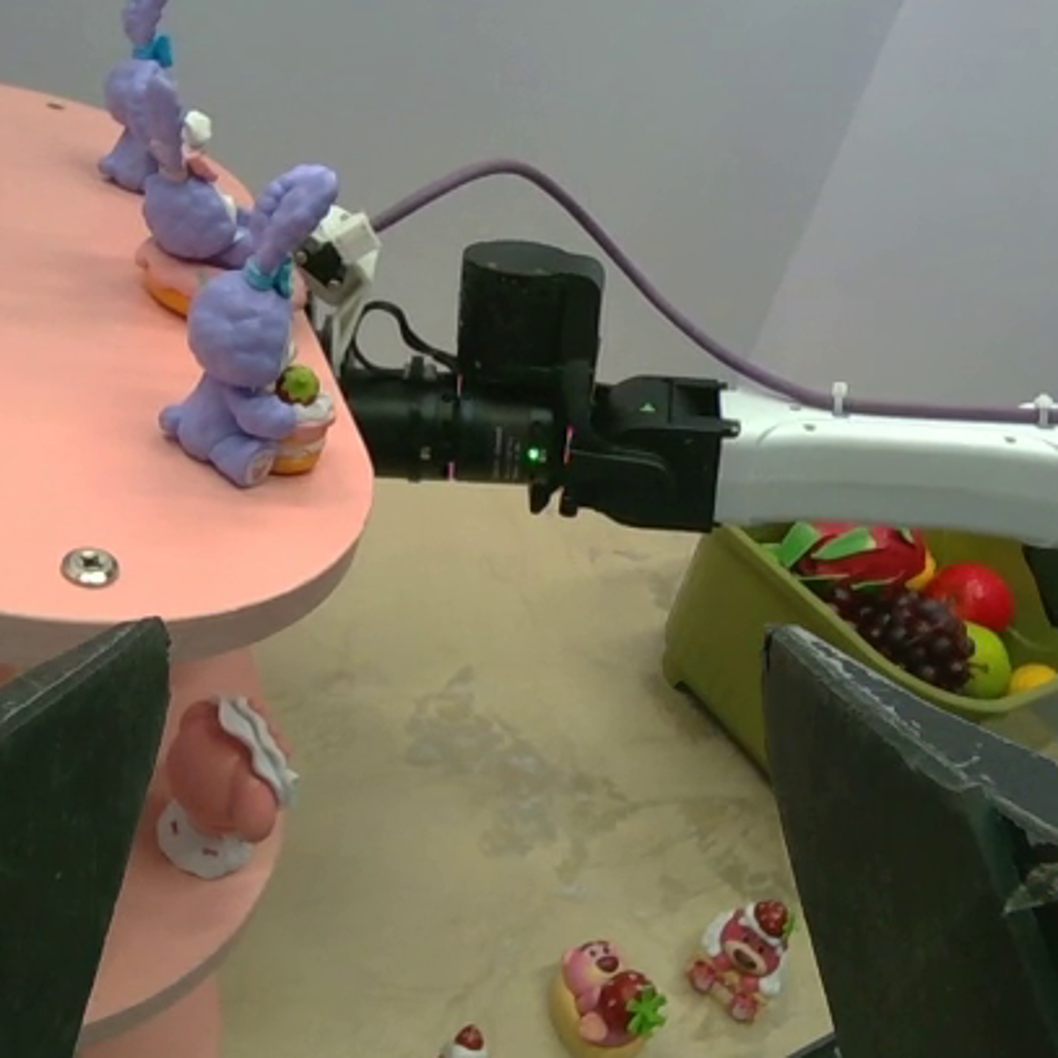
1. If the arm must stay on the far side of the pink toy near x=230, y=775 from the white-and-red toy near x=744, y=944, which side of the pink toy near x=230, y=775 should it be on, left or right?
left
2. Loading items starting from the right side of the image, is the purple bunny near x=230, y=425 loaded before or after the white-and-red toy near x=744, y=944?
after
3. If the lens is focused on the purple bunny, should I tell the photographer to turn the focus farther or nearer to sharpen the white-and-red toy near x=744, y=944?
farther
4. For someone looking through this camera's viewfinder, is the pink toy near x=230, y=775 on their left or right?
left
5. Which border of the image, right or left, is nearer to the purple bunny?
left
